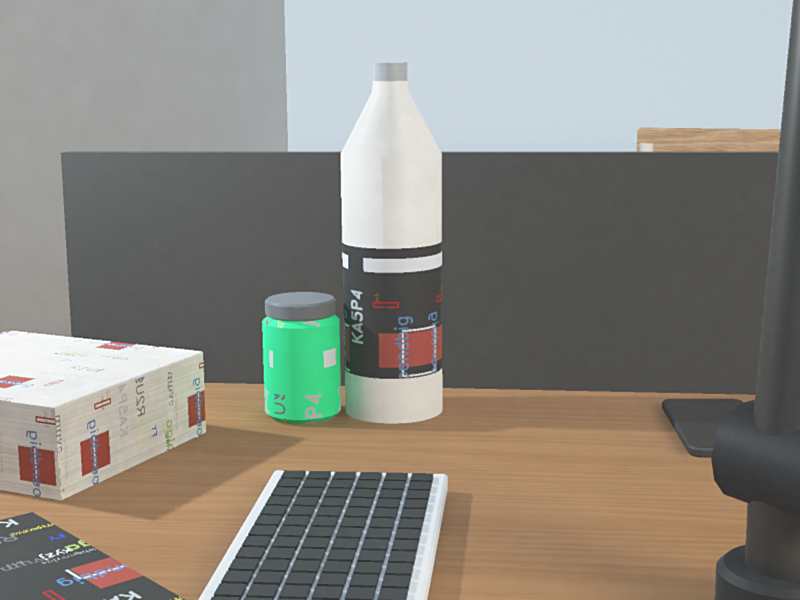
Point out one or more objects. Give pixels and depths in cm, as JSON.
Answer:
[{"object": "keyboard", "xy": [336, 538], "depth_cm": 84.2}, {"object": "jar", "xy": [301, 358], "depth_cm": 113.7}]

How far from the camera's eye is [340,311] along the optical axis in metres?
1.614

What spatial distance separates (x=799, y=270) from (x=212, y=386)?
715 mm

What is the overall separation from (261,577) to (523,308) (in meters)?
0.851

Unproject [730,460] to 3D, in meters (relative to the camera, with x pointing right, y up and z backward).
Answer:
(0.184, -0.089, -0.733)

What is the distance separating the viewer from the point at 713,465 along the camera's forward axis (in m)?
0.744

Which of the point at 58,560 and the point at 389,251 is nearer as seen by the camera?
the point at 58,560

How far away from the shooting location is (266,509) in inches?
35.26

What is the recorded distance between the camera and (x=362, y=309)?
114.5 centimetres

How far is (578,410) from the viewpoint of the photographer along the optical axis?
1191 mm

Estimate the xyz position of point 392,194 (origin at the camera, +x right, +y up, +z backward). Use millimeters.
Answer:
(-6, 89, -1117)

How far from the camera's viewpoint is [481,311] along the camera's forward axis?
1593 millimetres

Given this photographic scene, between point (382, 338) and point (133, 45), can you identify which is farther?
point (133, 45)

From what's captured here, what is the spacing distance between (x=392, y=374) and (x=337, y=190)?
486 mm

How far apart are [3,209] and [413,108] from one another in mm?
3278

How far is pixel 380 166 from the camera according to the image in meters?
1.114

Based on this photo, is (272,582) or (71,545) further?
(71,545)

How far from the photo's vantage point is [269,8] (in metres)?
5.806
